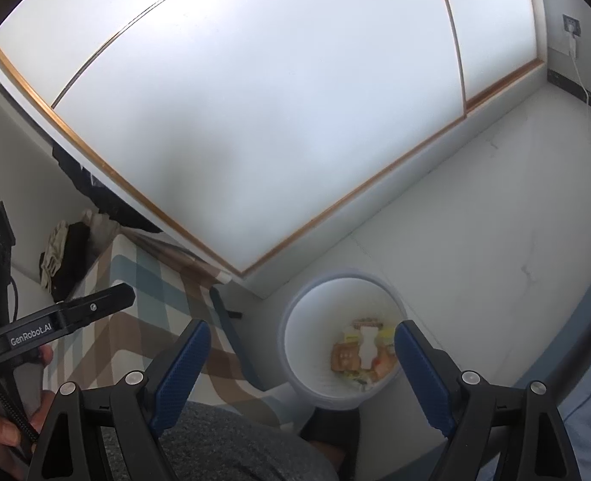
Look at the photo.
Question: Out of the bin at x=297, y=339 and point x=228, y=67, which is closer in?
Answer: point x=228, y=67

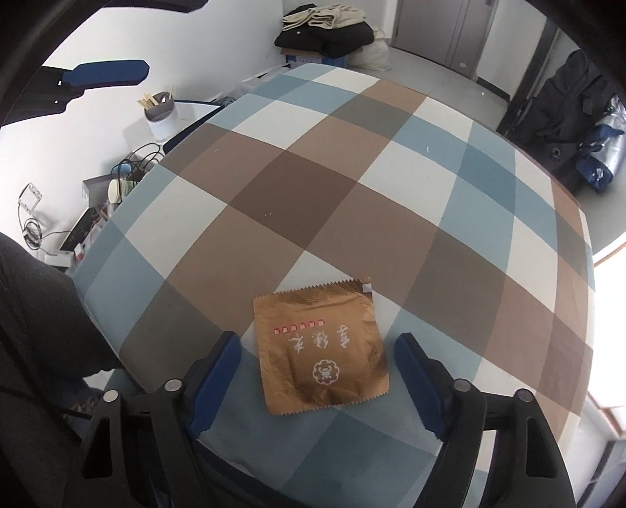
Question: Out of the table at x=352, y=188 and point x=205, y=456, which is closer in?
Answer: point x=205, y=456

